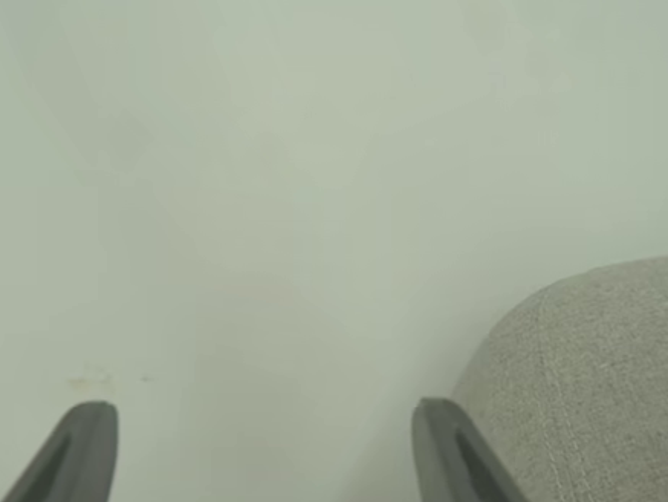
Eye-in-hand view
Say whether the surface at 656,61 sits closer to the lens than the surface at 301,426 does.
yes
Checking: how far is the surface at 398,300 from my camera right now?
44.0 centimetres
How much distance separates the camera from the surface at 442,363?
45.5 centimetres
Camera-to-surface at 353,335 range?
45.2 centimetres
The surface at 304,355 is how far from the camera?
46.1 centimetres
